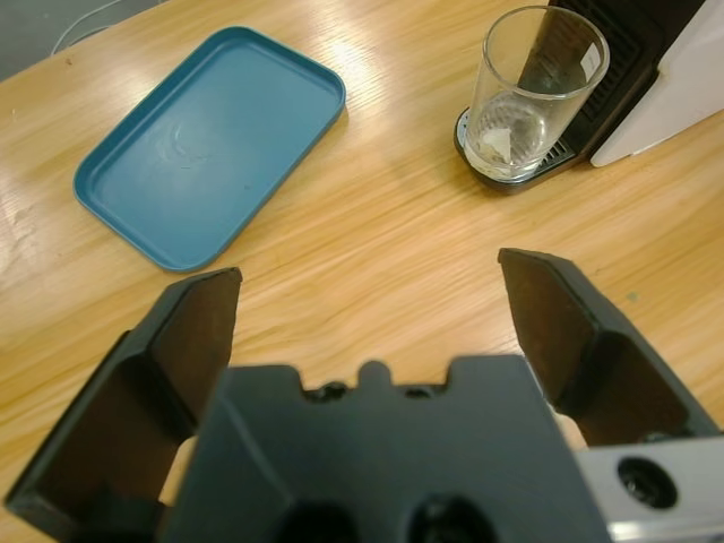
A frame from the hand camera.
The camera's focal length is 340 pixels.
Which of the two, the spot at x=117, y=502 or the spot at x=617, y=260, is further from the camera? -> The more distant is the spot at x=617, y=260.
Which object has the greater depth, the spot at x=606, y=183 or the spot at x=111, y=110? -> The farther one is the spot at x=111, y=110.
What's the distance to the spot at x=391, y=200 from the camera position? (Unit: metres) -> Maybe 0.294 m.
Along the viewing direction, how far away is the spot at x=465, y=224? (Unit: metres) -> It's about 0.285 m away.
